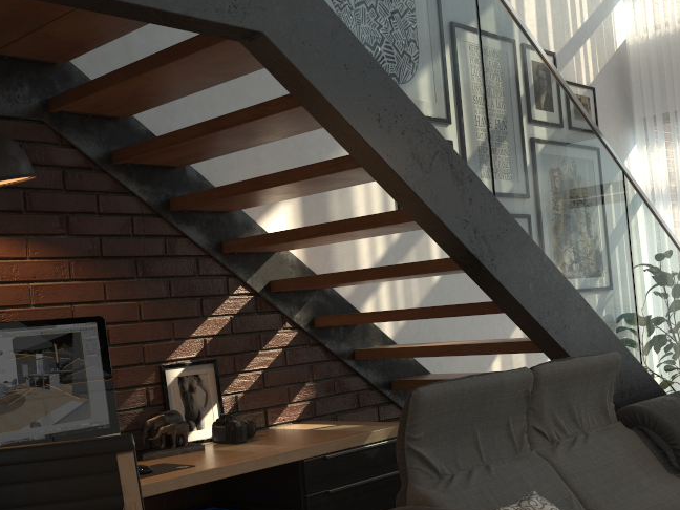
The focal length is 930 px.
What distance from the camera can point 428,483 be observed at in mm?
2715

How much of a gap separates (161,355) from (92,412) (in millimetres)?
495

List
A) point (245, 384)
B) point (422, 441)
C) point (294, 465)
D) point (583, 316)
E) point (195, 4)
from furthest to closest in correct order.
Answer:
point (245, 384)
point (583, 316)
point (294, 465)
point (422, 441)
point (195, 4)

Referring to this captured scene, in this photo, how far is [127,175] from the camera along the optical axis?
364 centimetres

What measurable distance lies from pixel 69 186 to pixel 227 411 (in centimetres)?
113

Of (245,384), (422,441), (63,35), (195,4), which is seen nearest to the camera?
(195,4)

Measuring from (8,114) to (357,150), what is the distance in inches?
50.8

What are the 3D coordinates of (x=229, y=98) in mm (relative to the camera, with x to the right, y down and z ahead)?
(-479, -678, 4064)

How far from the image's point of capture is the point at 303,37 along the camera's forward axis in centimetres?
270

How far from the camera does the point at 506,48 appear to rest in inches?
140

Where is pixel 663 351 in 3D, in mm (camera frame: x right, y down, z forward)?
(1511, 448, 4298)

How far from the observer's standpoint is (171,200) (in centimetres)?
376

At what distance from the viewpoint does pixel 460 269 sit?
11.1 feet

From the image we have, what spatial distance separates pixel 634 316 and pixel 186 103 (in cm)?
216

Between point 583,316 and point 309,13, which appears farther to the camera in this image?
point 583,316

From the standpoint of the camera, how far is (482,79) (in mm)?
3426

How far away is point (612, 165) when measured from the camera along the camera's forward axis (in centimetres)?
411

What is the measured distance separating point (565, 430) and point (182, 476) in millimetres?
1349

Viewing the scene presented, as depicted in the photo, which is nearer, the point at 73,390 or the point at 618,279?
the point at 73,390

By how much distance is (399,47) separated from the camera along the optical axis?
10.1ft

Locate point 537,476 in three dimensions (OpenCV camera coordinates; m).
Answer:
(0.64, 0.72, 2.97)

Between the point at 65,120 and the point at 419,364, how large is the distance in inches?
87.3

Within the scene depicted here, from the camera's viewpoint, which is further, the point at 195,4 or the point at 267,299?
the point at 267,299
